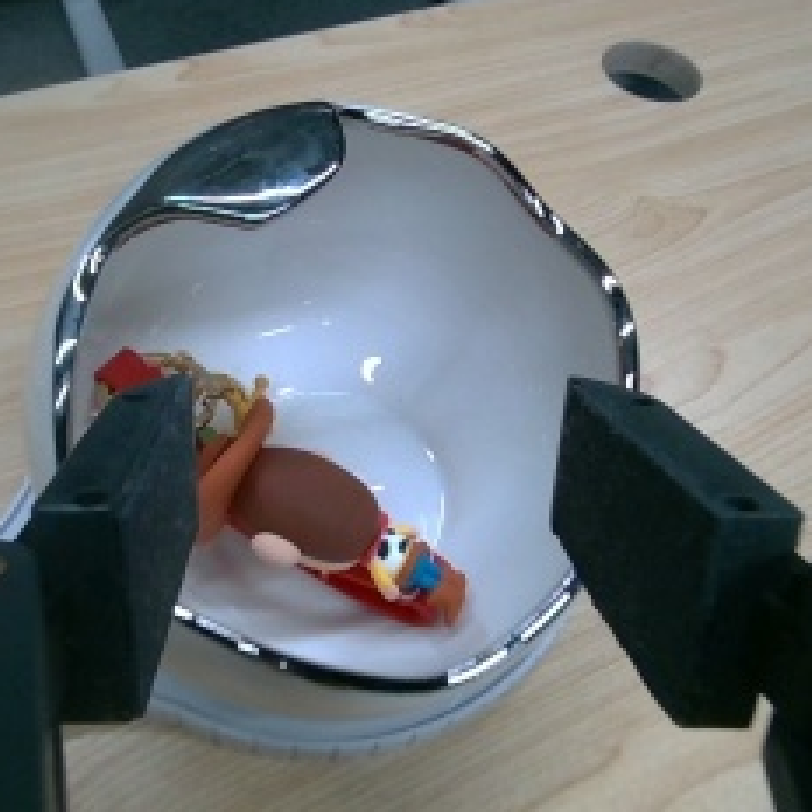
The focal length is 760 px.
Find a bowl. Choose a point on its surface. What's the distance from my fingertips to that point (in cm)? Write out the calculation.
Where the fingertips would meet: pixel (374, 436), depth ≈ 11.2 cm
Bowl: pixel (337, 253), depth ≈ 20.0 cm
Forward = object depth − fingertip depth = 20.0 − 11.2 = 8.8 cm
Right of the fingertips ≈ -0.1 cm
Down from the fingertips ≈ -4.3 cm
Straight-line distance = √(forward² + right² + down²) = √(8.8² + (-0.1)² + (-4.3)²) = 9.8 cm
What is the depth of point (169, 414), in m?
0.091
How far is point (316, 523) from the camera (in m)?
0.176
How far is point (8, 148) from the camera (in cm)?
31.5
